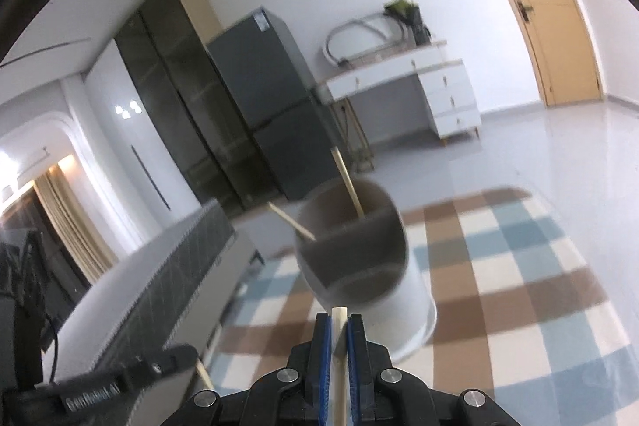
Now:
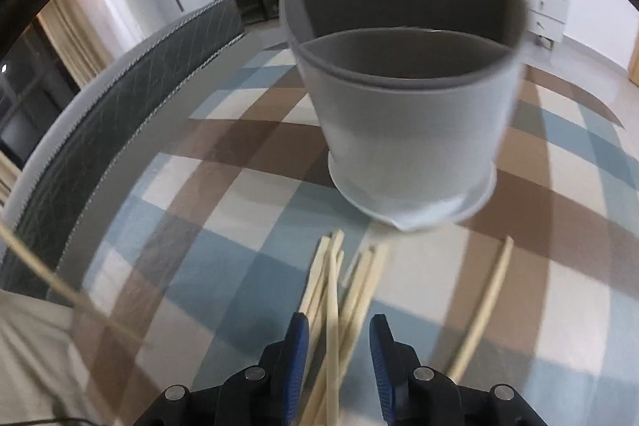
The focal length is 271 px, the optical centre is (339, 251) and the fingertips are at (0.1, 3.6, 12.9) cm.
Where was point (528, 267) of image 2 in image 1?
[474, 347]
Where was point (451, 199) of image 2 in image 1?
[418, 331]
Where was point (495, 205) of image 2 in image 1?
[444, 324]
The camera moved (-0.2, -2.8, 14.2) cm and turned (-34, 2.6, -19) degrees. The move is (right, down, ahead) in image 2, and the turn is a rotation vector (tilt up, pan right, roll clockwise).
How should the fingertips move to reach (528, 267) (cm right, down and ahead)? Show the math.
Same point in image 1: (474, 347)
Lens distortion: too large to triangulate
Estimated depth: about 13.9 cm
Right of the camera: about 11.8 cm
Down from the camera: about 1.0 cm
Offset = (right, down, depth) - fingertips = (11.8, 1.0, 13.9) - (0.1, 3.6, 12.9) = (11.7, -2.6, 1.0) cm
Would the fingertips close on that exact spot? no
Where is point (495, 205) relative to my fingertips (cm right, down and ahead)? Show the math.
Same point in image 1: (444, 324)
Lens distortion: too large to triangulate
Estimated depth: about 16.0 cm
Right of the camera: about 10.5 cm
Down from the camera: about -3.1 cm
Offset = (right, down, depth) - fingertips = (10.5, -3.1, 16.0) - (0.1, 3.6, 12.9) = (10.4, -6.7, 3.1) cm
Would the fingertips close on that exact spot? no
